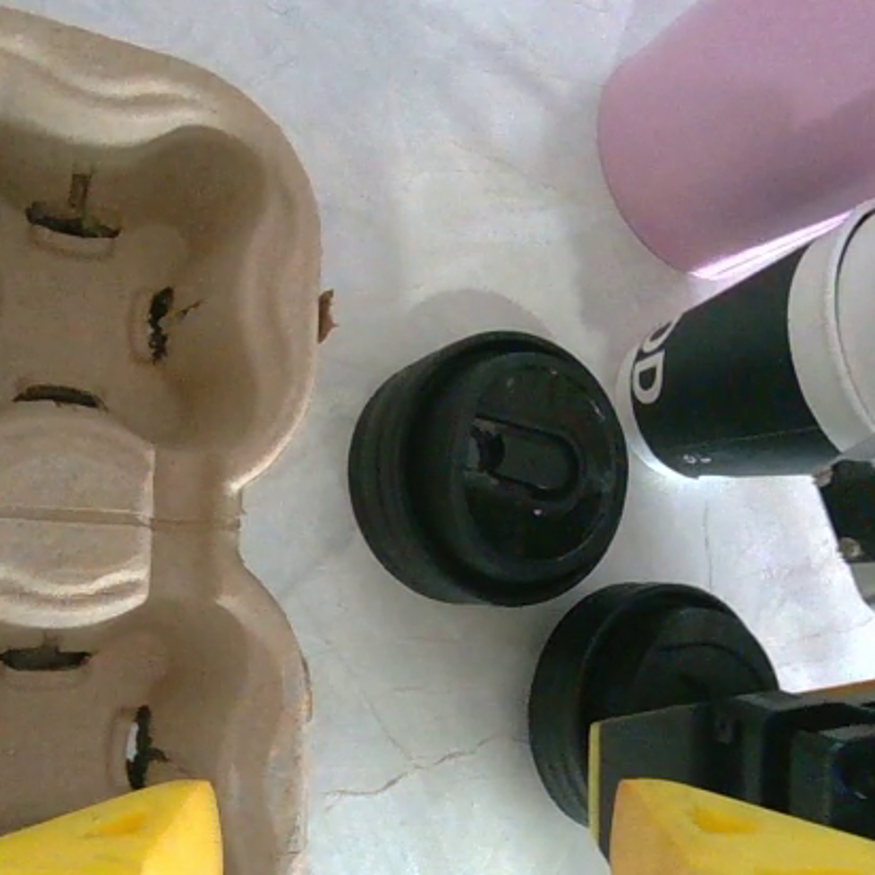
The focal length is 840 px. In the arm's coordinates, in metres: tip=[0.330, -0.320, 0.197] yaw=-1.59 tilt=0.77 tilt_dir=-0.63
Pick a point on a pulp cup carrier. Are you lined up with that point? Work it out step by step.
Pulp cup carrier: pixel (39, 425)
Where the gripper would land if lowered straight down: (166, 729)
Offset right in the picture: about -0.033 m
Offset up in the picture: about 0.065 m
Picture right, in the arm's axes = (cos(yaw), sin(yaw)) = (cos(-1.59), sin(-1.59)) = (-0.019, -1.000)
Picture up, in the arm's axes = (-sin(yaw), cos(yaw)) = (1.000, -0.019)
Move = offset right * picture right + offset up * picture up = -0.033 * (-0.019, -1.000) + 0.065 * (1.000, -0.019) = (0.066, 0.032) m
Goal = tip + move = (0.330, -0.320) + (0.066, 0.032) = (0.396, -0.288) m
Length of the move = sqrt(0.066^2 + 0.032^2) = 0.073 m
Lined up (within 0.02 m)? 0.073 >= 0.02, so no
